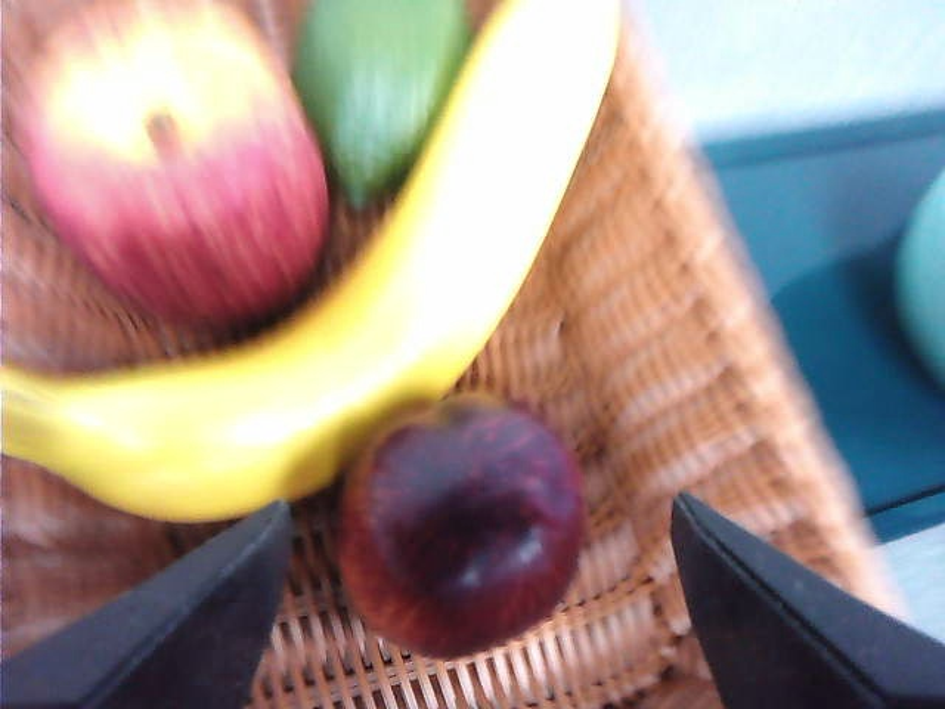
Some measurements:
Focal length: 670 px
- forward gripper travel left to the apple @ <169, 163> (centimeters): 6.1
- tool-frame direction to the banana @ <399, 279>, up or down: up
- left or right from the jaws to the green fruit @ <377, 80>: left
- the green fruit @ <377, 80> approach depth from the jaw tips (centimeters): 10.9
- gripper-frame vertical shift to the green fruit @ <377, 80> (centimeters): up: 7.7
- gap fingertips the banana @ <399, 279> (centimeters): 8.1
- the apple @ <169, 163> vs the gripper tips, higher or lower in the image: higher
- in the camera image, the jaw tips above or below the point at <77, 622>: above
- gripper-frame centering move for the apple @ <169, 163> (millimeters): left: 76, then up: 58
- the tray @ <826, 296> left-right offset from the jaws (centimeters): right: 13.2
